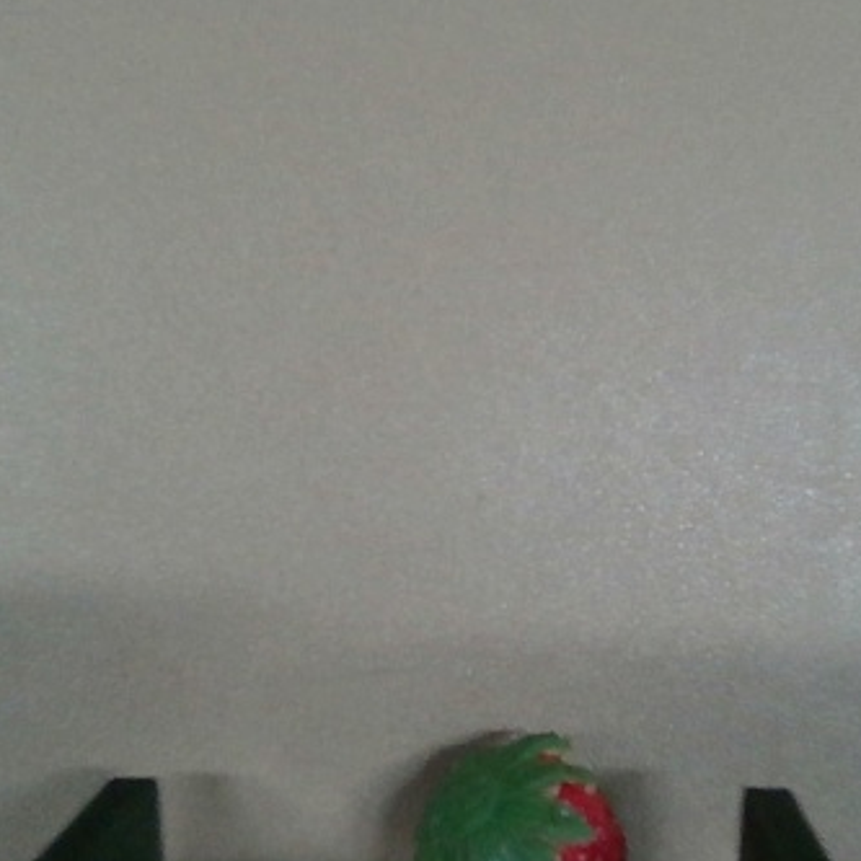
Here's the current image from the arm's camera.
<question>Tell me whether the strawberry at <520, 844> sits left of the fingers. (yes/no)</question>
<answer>no</answer>
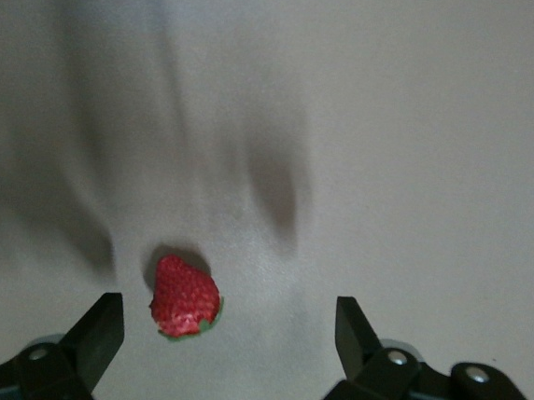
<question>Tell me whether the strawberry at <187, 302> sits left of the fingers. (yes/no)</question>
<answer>yes</answer>
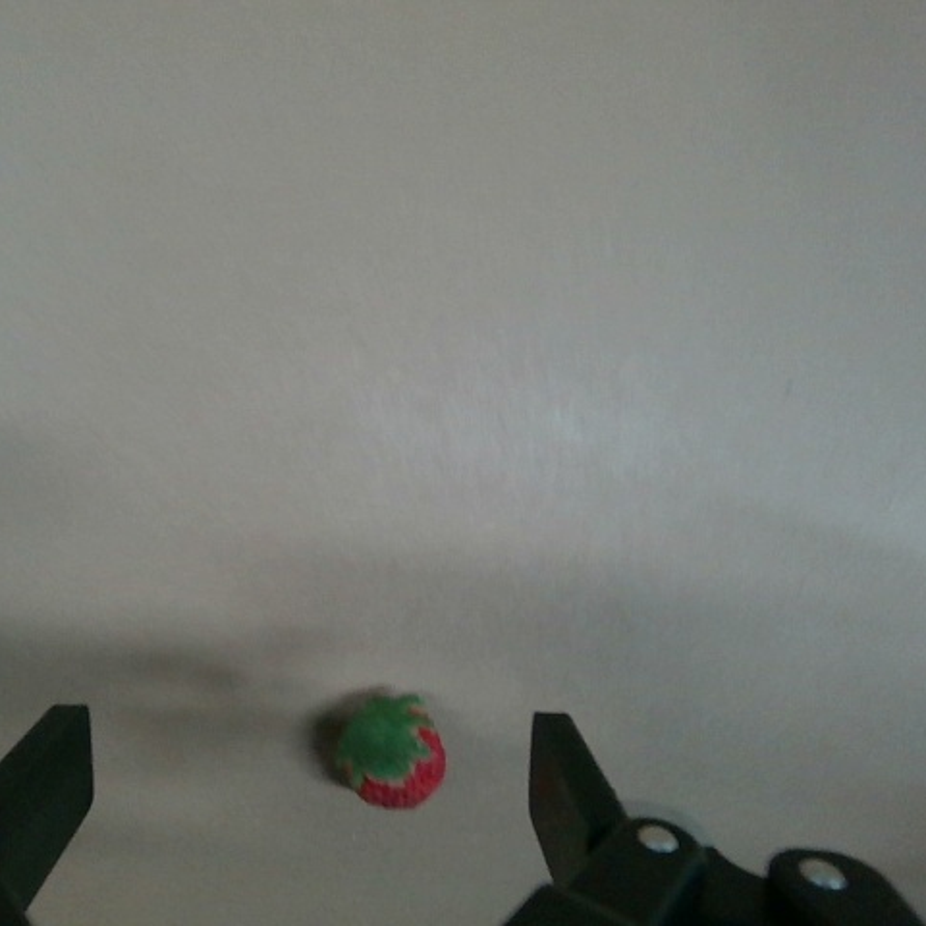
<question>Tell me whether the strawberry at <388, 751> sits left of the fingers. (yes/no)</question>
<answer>no</answer>
